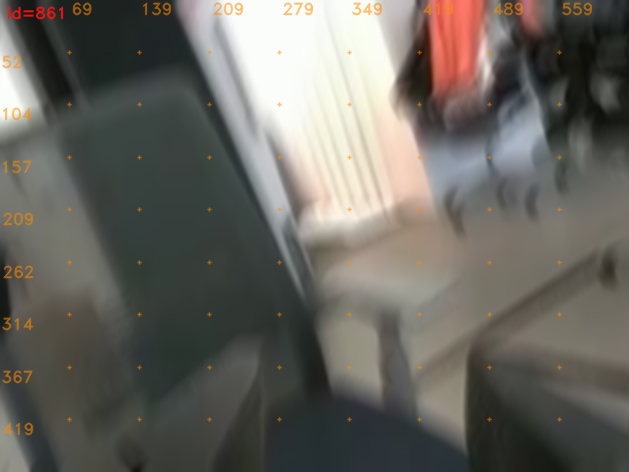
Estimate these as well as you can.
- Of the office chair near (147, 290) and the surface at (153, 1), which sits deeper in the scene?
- the surface at (153, 1)
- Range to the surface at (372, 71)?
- 4.29 m
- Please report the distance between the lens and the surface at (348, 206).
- 4.54 m
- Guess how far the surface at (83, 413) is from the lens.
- 0.83 m
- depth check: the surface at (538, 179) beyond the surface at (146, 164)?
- yes
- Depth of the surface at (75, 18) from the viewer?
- 2.57 m
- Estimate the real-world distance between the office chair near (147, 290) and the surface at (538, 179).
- 3.54 m
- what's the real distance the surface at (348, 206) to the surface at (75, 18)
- 2.26 m
